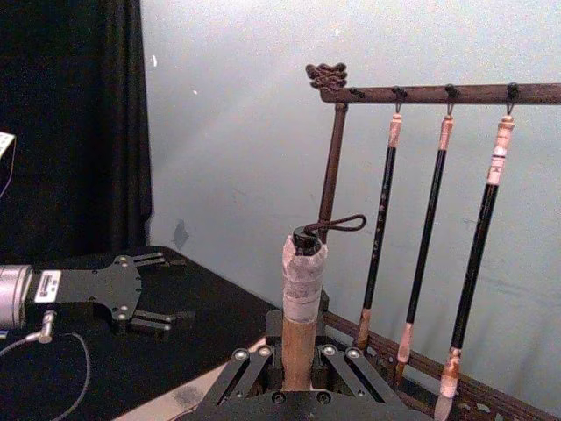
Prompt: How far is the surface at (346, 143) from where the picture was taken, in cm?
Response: Around 48.9 centimetres.

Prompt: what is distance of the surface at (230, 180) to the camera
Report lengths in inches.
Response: Around 26.6 inches.

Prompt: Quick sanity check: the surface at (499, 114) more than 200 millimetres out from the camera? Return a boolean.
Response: True

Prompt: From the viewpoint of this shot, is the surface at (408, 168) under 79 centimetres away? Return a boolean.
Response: True

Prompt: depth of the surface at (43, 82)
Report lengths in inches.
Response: Around 30.8 inches.

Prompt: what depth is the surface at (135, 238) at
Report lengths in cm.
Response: Around 91.2 centimetres.

